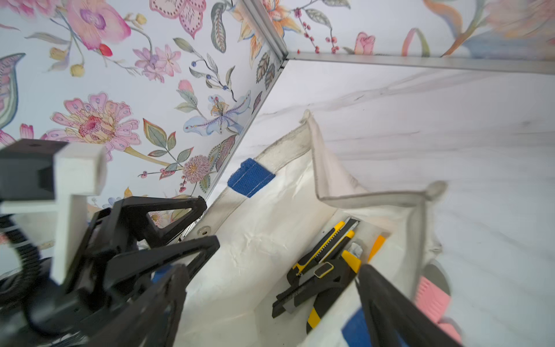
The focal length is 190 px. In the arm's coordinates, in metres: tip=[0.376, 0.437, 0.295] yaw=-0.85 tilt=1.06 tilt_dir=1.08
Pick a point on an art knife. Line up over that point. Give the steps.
Art knife: at (318, 279)
Going straight down, the gripper lands at: (366, 278)
Error right in the picture ≈ -0.055 m
Error up in the picture ≈ -0.001 m
Picture right, in the arm's axes = (cos(yaw), sin(yaw)) = (cos(-0.85), sin(-0.85)) = (0.660, -0.751)
Picture up, in the arm's axes = (-sin(yaw), cos(yaw)) = (0.751, 0.660)
Move = error right × picture right + error up × picture up = -0.055 × (0.660, -0.751) + (-0.001) × (0.751, 0.660) = (-0.037, 0.041) m
Target = tip + move = (0.376, 0.437) + (-0.037, 0.041) = (0.339, 0.478) m
Length of the move = √((-0.037)² + 0.041²) = 0.055 m
Already lined up (within 0.02 m)? 0.055 ≥ 0.02, so no
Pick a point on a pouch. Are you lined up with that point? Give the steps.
Pouch: at (270, 210)
Going straight down, the gripper lands at: (366, 278)
Error right in the picture ≈ -0.076 m
Error up in the picture ≈ 0.072 m
Picture right, in the arm's axes = (cos(yaw), sin(yaw)) = (cos(-0.85), sin(-0.85)) = (0.660, -0.751)
Picture up, in the arm's axes = (-sin(yaw), cos(yaw)) = (0.751, 0.660)
Move = error right × picture right + error up × picture up = -0.076 × (0.660, -0.751) + 0.072 × (0.751, 0.660) = (0.004, 0.105) m
Target = tip + move = (0.376, 0.437) + (0.004, 0.105) = (0.380, 0.542) m
Length of the move = √(0.004² + 0.105²) = 0.105 m
Lined up (within 0.02 m)? 0.105 ≥ 0.02, so no
